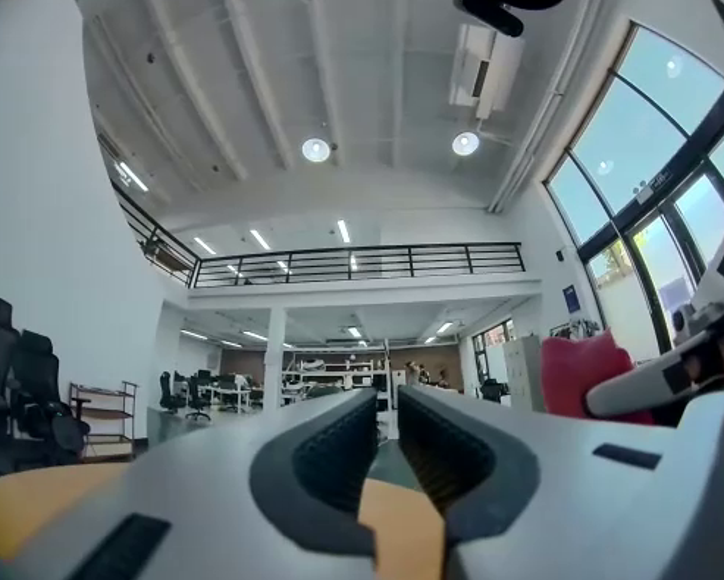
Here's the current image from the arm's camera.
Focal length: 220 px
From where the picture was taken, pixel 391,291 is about 410 cm away.
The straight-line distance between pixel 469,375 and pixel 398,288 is 403 cm.
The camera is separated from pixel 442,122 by 389 cm.
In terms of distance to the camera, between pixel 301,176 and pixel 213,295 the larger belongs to pixel 301,176.
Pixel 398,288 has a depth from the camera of 406 cm.
